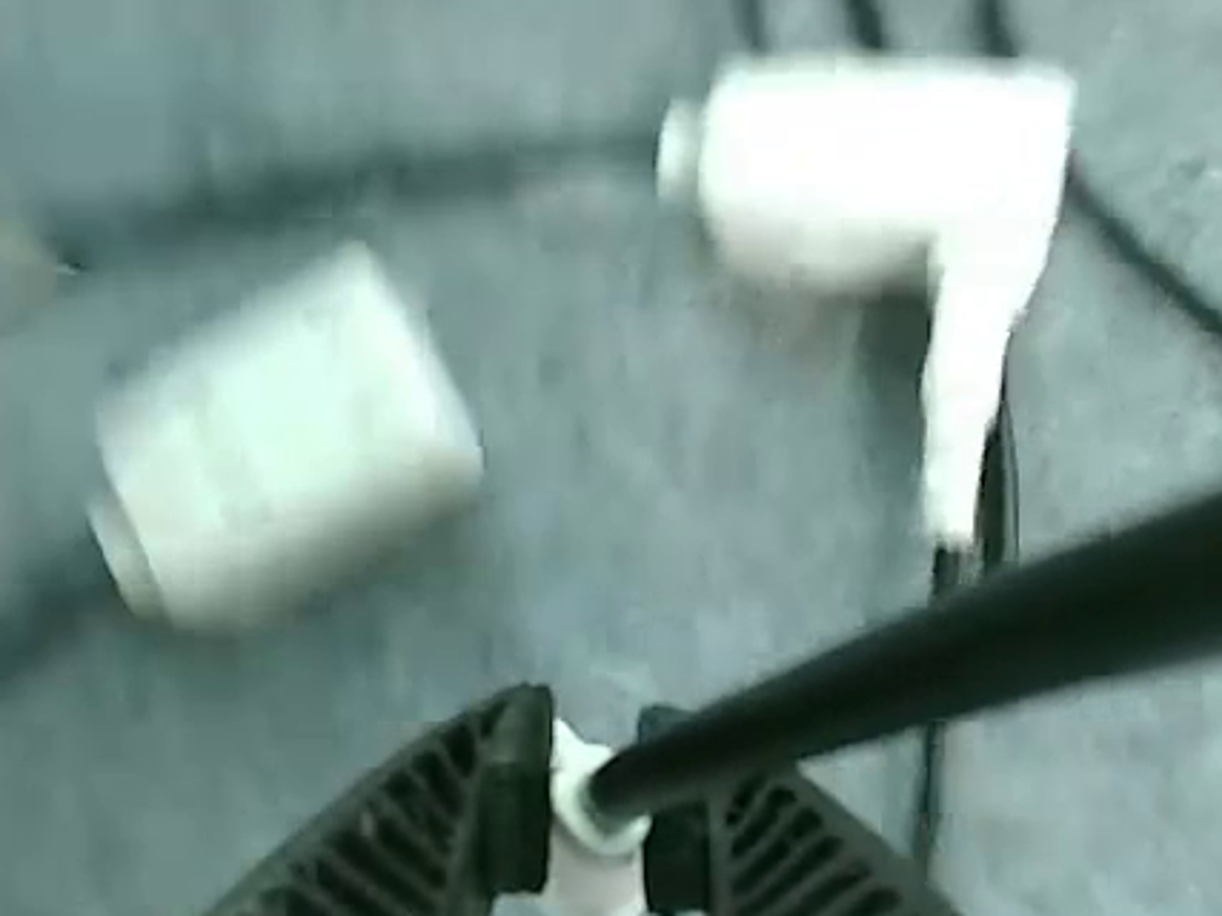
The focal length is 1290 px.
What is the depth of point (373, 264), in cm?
20.9
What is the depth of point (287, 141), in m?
0.215
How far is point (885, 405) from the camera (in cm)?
19.7
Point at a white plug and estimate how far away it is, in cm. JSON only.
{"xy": [839, 176], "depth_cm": 17.4}
